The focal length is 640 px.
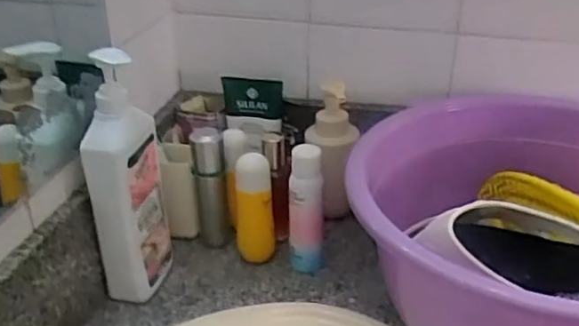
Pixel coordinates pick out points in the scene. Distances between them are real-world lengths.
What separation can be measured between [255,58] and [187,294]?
0.364 metres

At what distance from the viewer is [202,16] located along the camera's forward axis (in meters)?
0.917

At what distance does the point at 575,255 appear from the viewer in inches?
23.74

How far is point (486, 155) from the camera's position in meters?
0.856

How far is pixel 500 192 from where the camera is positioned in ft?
2.653

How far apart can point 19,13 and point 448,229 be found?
0.760m

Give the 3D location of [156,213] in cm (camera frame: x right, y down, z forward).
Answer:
(-16.5, 6.3, 78.4)

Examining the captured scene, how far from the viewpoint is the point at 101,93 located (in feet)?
2.262

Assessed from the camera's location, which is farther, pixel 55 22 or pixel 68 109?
pixel 55 22

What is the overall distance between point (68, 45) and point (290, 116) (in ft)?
1.256

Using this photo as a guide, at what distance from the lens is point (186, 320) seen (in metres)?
0.745

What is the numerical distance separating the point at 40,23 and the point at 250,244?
0.513 meters

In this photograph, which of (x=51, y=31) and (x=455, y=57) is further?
(x=51, y=31)

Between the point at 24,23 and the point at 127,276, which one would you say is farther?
the point at 24,23

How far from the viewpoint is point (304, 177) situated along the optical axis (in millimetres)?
761

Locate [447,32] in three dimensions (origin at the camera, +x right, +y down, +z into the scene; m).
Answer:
(0.205, -0.169, 0.826)

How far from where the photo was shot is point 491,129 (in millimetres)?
841

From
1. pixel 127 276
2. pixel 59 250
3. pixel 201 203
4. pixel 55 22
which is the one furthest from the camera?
pixel 55 22

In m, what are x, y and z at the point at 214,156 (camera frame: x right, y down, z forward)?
(-0.095, -0.008, 0.813)

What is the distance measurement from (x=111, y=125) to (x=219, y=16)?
281mm

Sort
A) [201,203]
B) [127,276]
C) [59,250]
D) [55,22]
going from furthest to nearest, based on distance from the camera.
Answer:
[55,22]
[201,203]
[127,276]
[59,250]

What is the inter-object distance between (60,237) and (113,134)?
0.406 feet

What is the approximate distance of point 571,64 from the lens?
857mm
